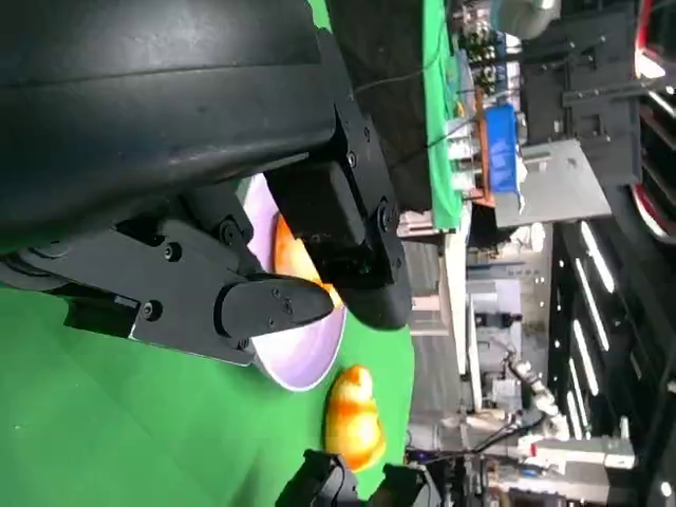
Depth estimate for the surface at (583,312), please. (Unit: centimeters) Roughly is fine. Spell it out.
Five hundred five centimetres
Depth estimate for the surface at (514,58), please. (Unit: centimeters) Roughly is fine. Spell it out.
Two hundred twenty-nine centimetres
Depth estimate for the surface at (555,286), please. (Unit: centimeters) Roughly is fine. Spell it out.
Five hundred sixteen centimetres
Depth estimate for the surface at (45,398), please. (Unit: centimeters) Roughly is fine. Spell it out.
Sixteen centimetres
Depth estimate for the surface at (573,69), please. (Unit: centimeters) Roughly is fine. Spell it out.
Two hundred fifteen centimetres
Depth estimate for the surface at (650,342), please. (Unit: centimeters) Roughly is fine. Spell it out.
Four hundred fifty-two centimetres
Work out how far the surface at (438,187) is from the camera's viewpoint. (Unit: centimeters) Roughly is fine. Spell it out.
One hundred twelve centimetres
